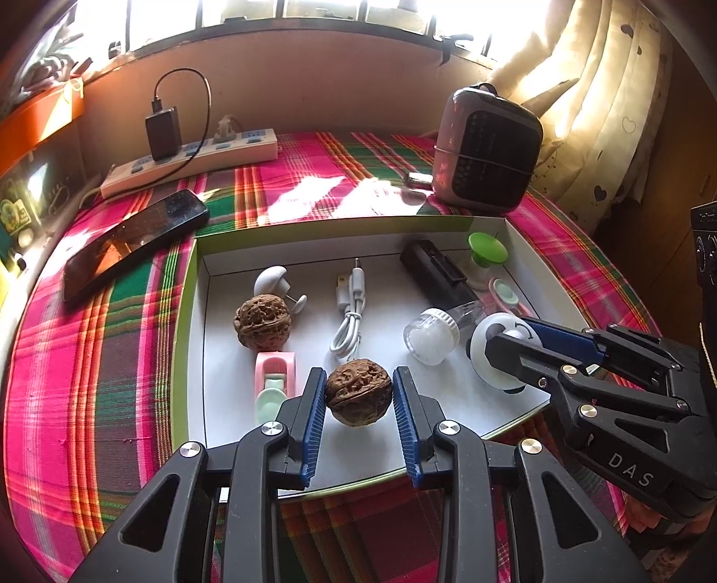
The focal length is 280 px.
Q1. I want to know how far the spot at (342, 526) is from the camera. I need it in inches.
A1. 3.8in

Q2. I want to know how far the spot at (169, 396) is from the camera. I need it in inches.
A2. 4.7in

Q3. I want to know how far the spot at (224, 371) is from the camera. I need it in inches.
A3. 5.2in

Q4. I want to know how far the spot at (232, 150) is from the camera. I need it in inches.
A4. 10.8in

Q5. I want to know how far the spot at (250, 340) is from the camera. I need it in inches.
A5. 5.0in

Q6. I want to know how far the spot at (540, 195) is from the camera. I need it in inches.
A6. 15.1in

